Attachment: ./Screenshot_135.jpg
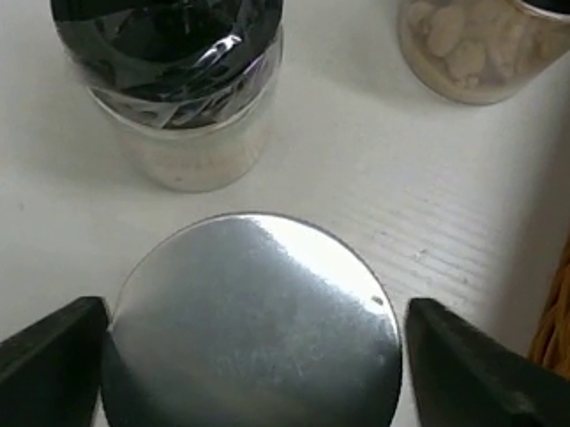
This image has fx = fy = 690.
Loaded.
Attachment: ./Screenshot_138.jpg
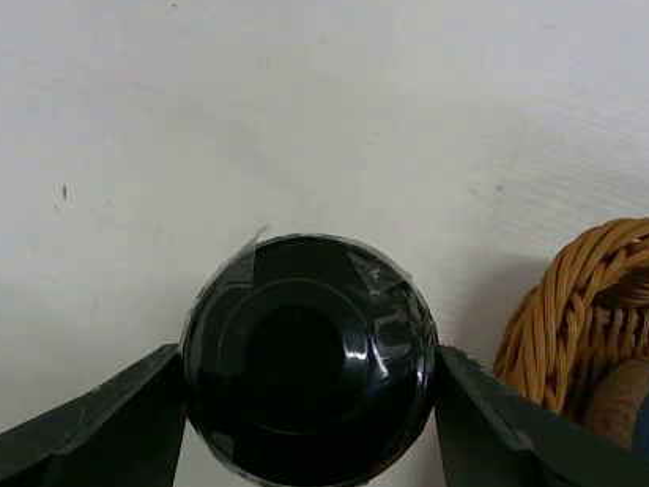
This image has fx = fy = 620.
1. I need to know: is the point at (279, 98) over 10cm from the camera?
yes
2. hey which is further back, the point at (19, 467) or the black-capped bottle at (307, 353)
the black-capped bottle at (307, 353)
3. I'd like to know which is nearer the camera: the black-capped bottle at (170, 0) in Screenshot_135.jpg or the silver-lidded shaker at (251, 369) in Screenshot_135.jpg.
the silver-lidded shaker
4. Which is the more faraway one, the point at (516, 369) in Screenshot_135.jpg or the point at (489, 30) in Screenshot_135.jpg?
the point at (489, 30) in Screenshot_135.jpg
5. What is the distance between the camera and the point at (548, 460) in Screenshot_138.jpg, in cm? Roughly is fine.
8cm
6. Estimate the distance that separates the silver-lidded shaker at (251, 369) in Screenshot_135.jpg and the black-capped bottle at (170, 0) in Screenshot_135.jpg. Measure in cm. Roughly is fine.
10cm
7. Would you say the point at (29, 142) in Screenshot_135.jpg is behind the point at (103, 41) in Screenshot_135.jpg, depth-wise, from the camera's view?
yes
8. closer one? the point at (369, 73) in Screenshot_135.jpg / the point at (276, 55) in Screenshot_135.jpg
the point at (276, 55) in Screenshot_135.jpg
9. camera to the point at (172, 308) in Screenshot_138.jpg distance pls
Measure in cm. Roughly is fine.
24cm
